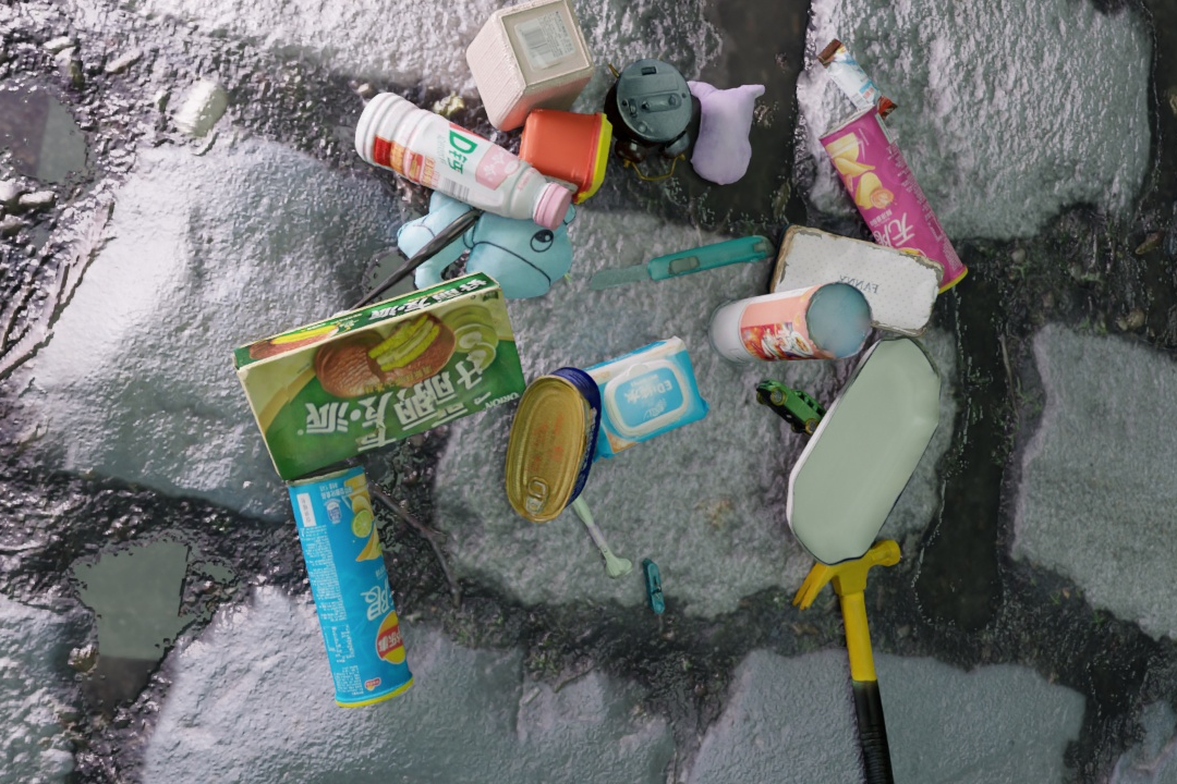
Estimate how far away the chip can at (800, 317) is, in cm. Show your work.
Edges: (711, 341), (871, 315)
Physical size across the view: about 15.8 cm
Apparent size = sqrt((871 - 711)^2 + (341 - 315)^2) = 162 px
Focal length: about 1000 px
Distance = focal length * physical size / apparent size = 1000 * 15.8 / 162 = 97.5 cm
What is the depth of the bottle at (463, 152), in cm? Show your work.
Edges: (359, 117), (565, 219)
Physical size across the view: about 21.0 cm
Apparent size = sqrt((565 - 359)^2 + (219 - 117)^2) = 230 px
Distance = focal length * physical size / apparent size = 1000 * 21.0 / 230 = 91.3 cm
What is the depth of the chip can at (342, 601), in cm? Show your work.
Edges: (324, 474), (376, 702)
Physical size across the view: about 21.4 cm
Apparent size = sqrt((376 - 324)^2 + (702 - 474)^2) = 234 px
Distance = focal length * physical size / apparent size = 1000 * 21.4 / 234 = 91.5 cm
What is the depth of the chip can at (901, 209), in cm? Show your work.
Edges: (848, 121), (943, 291)
Physical size across the view: about 21.3 cm
Apparent size = sqrt((943 - 848)^2 + (291 - 121)^2) = 195 px
Distance = focal length * physical size / apparent size = 1000 * 21.3 / 195 = 109.2 cm
